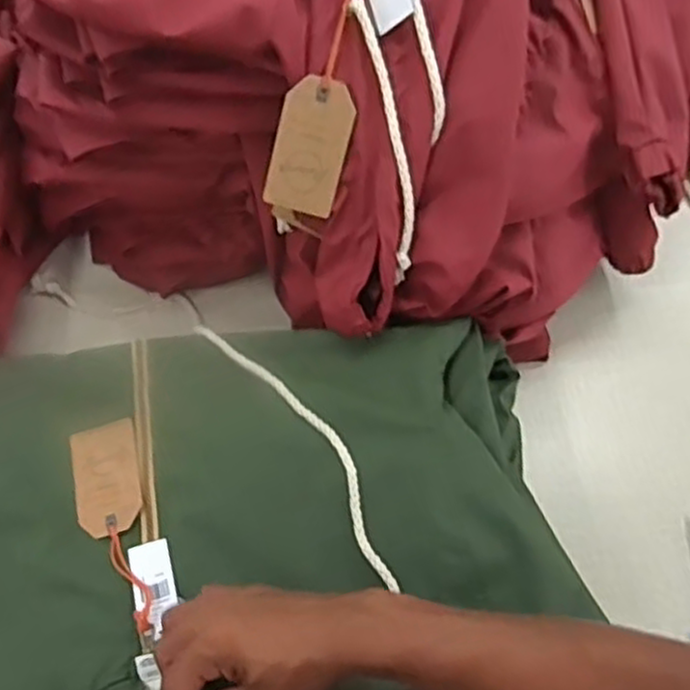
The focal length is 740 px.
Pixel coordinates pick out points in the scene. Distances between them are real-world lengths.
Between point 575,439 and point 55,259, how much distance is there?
60.2 cm

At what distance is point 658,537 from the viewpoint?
0.705m

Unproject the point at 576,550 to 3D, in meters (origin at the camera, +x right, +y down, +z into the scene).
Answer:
(0.216, 0.196, 0.701)

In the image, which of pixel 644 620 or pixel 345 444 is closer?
pixel 345 444

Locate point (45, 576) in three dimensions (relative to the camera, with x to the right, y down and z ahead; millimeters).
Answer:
(-240, 185, 547)

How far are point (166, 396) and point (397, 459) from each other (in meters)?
0.198

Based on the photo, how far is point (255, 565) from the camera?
545 mm

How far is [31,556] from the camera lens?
557 millimetres

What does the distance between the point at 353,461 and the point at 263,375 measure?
0.349ft

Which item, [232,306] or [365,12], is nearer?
[365,12]

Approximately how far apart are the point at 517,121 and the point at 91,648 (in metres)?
0.523

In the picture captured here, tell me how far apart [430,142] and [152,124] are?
0.247m

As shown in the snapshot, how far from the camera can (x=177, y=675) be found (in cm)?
40.4

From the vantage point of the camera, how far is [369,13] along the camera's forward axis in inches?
24.49

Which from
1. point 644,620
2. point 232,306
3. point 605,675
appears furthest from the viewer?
point 232,306

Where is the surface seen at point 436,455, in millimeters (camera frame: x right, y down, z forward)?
(70, 89, 581)

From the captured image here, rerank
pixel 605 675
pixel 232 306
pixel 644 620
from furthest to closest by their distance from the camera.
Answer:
1. pixel 232 306
2. pixel 644 620
3. pixel 605 675

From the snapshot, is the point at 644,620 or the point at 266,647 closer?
the point at 266,647

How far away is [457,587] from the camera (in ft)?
1.754

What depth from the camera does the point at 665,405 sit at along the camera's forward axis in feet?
2.578

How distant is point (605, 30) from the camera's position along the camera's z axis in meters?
0.676

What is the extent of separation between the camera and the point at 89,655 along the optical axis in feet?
1.646

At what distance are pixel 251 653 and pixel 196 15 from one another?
47.5cm
